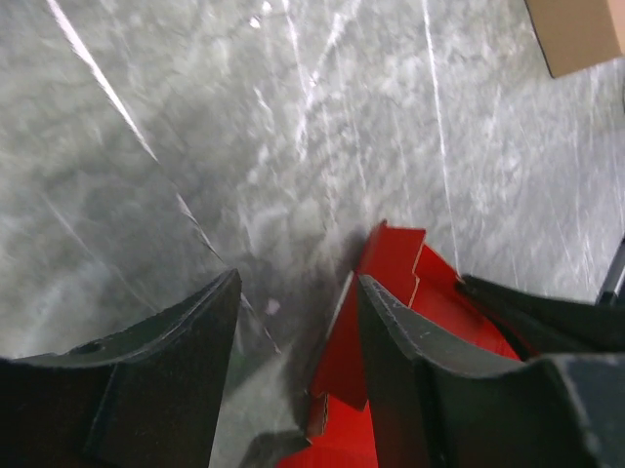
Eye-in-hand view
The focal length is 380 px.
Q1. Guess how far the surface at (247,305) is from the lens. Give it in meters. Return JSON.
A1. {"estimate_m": 0.158}

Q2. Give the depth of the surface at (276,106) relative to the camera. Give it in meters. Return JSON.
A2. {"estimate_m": 0.167}

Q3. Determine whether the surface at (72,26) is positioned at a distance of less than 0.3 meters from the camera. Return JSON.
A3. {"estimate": true}

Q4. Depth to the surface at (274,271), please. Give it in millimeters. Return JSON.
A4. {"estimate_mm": 166}

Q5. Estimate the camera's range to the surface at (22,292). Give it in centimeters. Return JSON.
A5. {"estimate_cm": 11.3}

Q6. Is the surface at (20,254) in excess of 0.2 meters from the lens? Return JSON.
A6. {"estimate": false}

